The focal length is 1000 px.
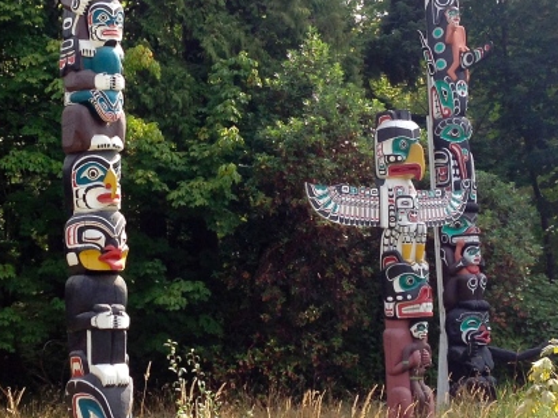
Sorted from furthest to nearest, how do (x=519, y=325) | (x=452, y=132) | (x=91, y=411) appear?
1. (x=519, y=325)
2. (x=452, y=132)
3. (x=91, y=411)

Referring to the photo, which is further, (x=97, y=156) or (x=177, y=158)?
(x=177, y=158)

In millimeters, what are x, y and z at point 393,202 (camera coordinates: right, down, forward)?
(902, -52, 8207)

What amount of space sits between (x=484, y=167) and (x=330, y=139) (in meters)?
6.44

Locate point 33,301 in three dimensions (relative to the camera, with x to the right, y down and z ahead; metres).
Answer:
(-2.75, 1.05, 10.97)

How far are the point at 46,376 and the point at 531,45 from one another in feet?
33.2

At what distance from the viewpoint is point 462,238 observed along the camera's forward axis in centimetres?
1021

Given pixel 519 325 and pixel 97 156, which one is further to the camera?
pixel 519 325

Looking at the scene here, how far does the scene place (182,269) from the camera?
12.4 m

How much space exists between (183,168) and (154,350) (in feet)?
7.51

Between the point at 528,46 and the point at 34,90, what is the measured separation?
30.6ft

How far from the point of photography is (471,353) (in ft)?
32.8

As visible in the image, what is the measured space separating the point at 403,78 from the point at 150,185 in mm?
8212

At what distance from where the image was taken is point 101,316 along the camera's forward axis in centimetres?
562

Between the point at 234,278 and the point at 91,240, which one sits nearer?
the point at 91,240

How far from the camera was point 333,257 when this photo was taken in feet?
36.8

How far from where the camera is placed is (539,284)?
13431 mm

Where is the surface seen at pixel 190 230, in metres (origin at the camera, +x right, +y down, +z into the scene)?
(-1.12, 0.27, 12.57)

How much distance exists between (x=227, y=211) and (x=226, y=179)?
0.60 m

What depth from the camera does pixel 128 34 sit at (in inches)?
485

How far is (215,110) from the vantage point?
11527mm

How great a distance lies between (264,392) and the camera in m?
11.2

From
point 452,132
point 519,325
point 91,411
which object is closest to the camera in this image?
point 91,411
